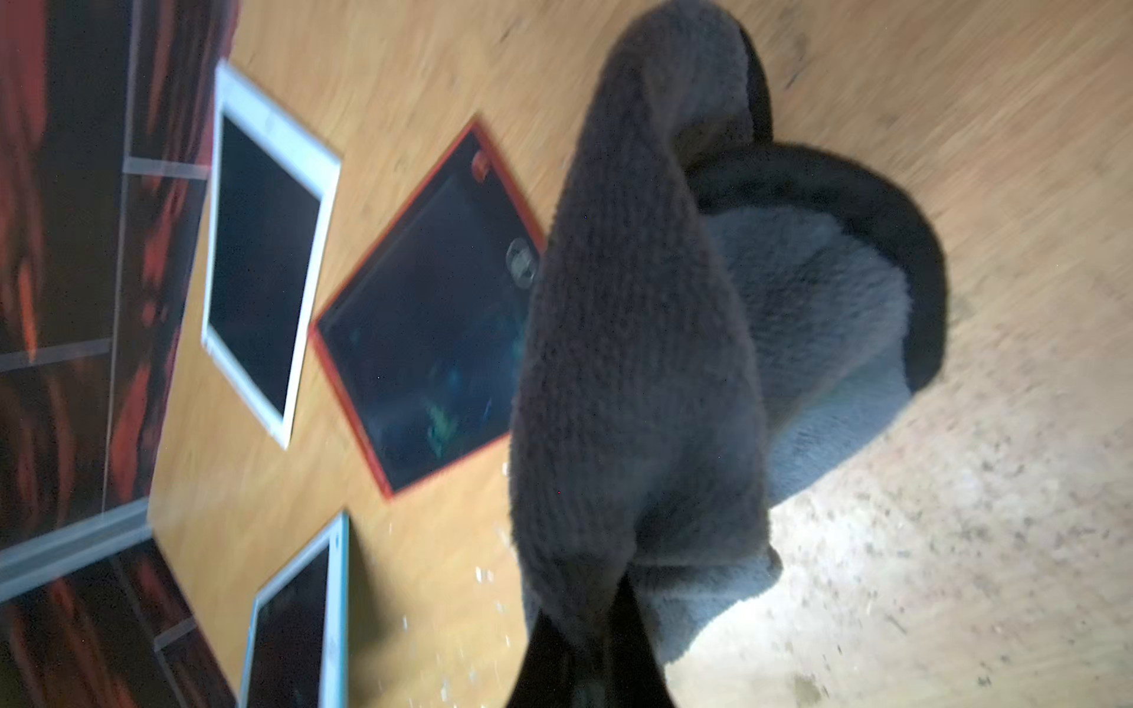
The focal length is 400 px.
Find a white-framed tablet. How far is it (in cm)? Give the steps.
Location: (273, 187)
Edges: (261, 422), (278, 106)
Span in the image = sqrt((278 - 261)^2 + (422 - 106)^2) = 316 px
Physical span ≈ 26.0 cm
Depth = focal length * physical span / span in the image = 400 * 26.0 / 316 = 32.9 cm
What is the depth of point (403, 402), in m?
0.269
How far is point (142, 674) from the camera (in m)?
0.599
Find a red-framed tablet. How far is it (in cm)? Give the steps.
Location: (419, 328)
Edges: (388, 226), (502, 436)
Span in the image = sqrt((502 - 388)^2 + (436 - 226)^2) = 239 px
Physical span ≈ 14.1 cm
Depth = focal length * physical span / span in the image = 400 * 14.1 / 239 = 23.6 cm
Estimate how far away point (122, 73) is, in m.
0.309
